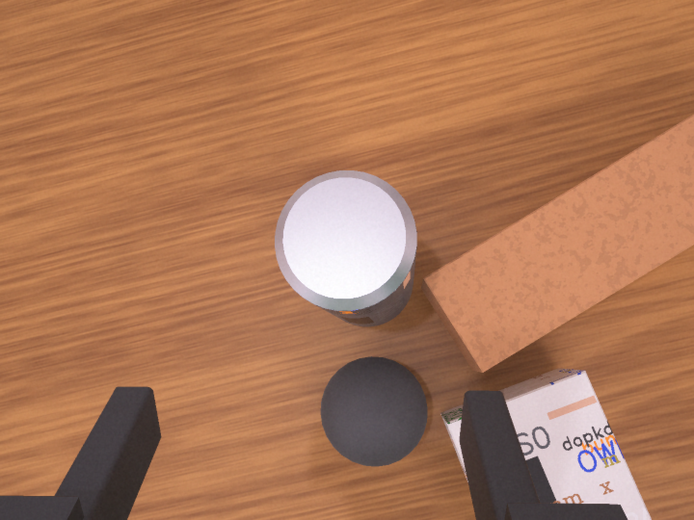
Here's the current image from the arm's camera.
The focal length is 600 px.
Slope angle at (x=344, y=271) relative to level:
0 deg
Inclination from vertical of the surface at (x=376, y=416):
83 deg
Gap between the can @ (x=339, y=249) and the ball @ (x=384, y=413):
1.7 cm
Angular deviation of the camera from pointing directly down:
11 deg
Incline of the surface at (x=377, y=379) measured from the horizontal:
37 deg
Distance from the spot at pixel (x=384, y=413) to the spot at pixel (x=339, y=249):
10.3 cm
